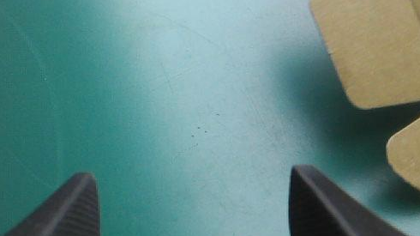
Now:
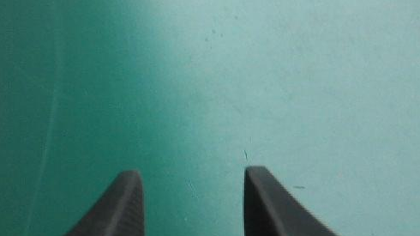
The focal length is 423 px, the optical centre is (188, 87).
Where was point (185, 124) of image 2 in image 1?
[175, 219]
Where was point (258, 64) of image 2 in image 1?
[239, 160]
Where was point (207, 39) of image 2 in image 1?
[192, 135]
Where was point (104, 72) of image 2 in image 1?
[100, 168]
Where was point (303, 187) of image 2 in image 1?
out of view
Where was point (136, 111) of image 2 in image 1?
[130, 206]
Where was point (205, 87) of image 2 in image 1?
[192, 182]
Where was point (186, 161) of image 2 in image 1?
out of view
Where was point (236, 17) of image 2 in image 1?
[218, 114]
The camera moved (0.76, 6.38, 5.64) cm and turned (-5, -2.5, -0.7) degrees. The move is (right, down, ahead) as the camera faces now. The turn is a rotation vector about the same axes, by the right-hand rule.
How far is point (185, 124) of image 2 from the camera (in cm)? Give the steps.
Same point in image 1: (175, 219)
Lens distortion: small
Corrected for the turn = (175, 219) rotated by (5, 2.5, 0.7) degrees = (192, 179)
Disparity in y = 179 - 124 = 55 px
Pixels from centre = 179 - 87 = 92 px
Depth = (focal length * move down - pixels from centre * move ahead) / disparity = (423 * 6.38 - 92 * 5.64) / 55 = (2698.74 - 518.88) / 55 = 2179.86 / 55 = 39.6 cm
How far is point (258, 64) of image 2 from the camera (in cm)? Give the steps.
Same point in image 1: (239, 160)
Lens distortion: small
Corrected for the turn = (239, 160) rotated by (5, 2.5, 0.7) degrees = (256, 124)
Disparity in y = 124 - 64 = 60 px
Pixels from centre = 124 - 87 = 37 px
Depth = (focal length * move down - pixels from centre * move ahead) / disparity = (423 * 6.38 - 37 * 5.64) / 60 = (2698.74 - 208.68) / 60 = 2490.06 / 60 = 41.5 cm
